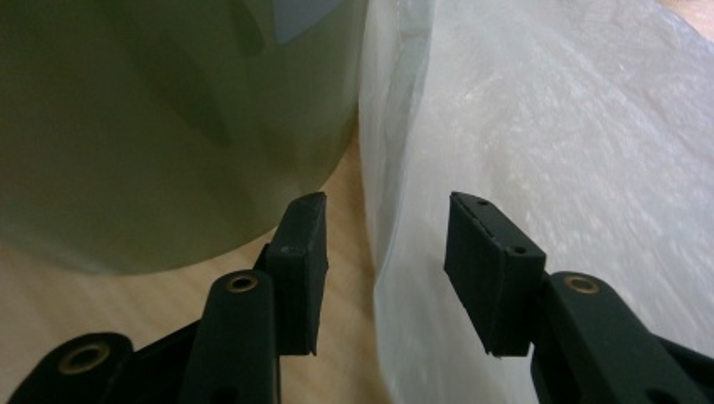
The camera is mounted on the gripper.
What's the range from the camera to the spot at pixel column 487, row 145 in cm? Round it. 16 cm
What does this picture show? Two black gripper fingers reach over a light wooden surface, with a curved olive-green object on the left and a crinkled, translucent white plastic sheet or bag on the right.
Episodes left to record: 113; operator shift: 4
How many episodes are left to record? 113 episodes
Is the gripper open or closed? Open
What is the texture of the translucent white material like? It is finely wrinkled, with a crinkly, streaky look.
